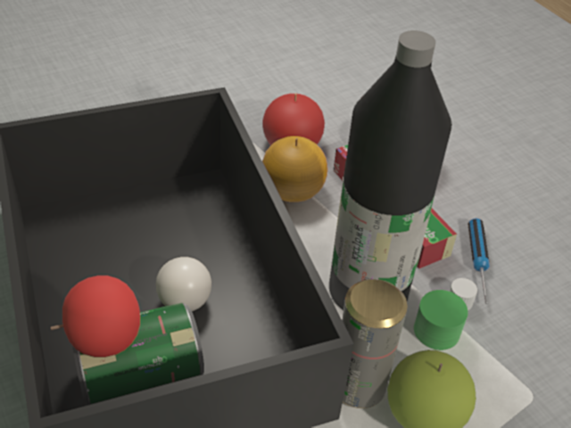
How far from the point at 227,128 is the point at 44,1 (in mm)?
546

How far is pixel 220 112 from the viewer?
88.8 cm

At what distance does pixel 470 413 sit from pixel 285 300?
8.42 inches

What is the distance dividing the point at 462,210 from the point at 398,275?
0.212 metres

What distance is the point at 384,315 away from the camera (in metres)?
0.633

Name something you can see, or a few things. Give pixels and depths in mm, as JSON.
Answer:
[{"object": "cylinder", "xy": [440, 319], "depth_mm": 754}, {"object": "can", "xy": [372, 339], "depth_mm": 640}]

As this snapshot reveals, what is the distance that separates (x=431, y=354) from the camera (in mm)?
686

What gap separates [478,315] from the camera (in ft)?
2.658

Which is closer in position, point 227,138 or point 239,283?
point 239,283

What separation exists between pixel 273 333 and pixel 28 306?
24.2 centimetres

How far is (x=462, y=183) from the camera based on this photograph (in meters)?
0.962

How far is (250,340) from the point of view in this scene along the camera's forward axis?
0.768 metres

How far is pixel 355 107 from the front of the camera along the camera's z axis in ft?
2.188

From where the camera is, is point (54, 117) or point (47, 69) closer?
point (54, 117)

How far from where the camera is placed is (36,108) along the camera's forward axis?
1028 mm

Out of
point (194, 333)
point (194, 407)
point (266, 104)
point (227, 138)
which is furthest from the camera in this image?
point (266, 104)

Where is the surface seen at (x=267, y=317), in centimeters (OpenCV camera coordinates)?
(-1.9, 10.8, 78.9)

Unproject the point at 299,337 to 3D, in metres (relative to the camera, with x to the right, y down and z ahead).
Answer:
(0.014, 0.123, 0.757)
